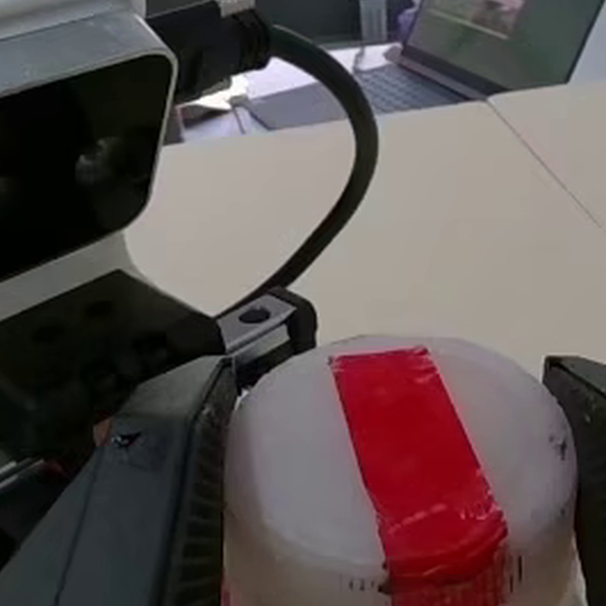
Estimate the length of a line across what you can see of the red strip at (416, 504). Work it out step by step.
Physical size ≈ 1.1 cm
Edge pixels: (377, 513), (489, 490)
Size in the image = √((489 − 377)² + (513 − 490)²) = 114 px
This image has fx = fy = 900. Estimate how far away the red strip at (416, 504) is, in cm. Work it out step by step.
Distance = focal length × physical size ÷ size in the image = 900 × 1.1 ÷ 114 = 8.7 cm
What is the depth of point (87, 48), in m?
0.127
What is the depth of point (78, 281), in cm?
17.5
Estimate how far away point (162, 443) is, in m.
0.077
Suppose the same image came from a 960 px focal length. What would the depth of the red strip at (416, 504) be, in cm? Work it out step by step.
Distance = focal length × physical size ÷ size in the image = 960 × 1.1 ÷ 114 = 9.3 cm
